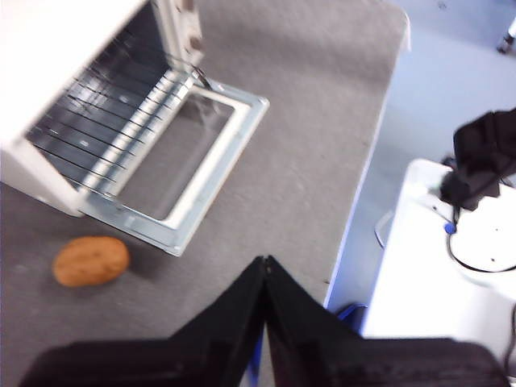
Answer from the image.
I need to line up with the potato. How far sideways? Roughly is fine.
224 mm to the left
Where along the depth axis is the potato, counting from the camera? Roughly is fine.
About 475 mm
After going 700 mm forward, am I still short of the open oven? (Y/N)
N
